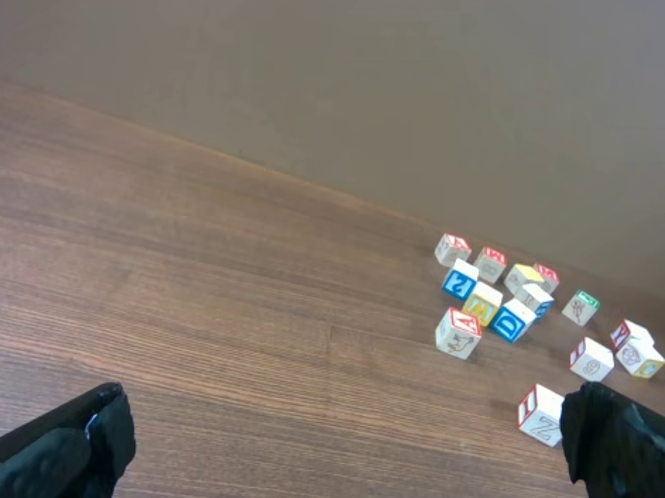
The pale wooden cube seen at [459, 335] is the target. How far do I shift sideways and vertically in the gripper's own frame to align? right 9.2 cm, then down 18.3 cm
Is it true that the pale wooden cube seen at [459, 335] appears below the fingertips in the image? no
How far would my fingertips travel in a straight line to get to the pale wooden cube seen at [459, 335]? roughly 33.5 cm
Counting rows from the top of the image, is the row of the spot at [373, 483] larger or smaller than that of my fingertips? larger
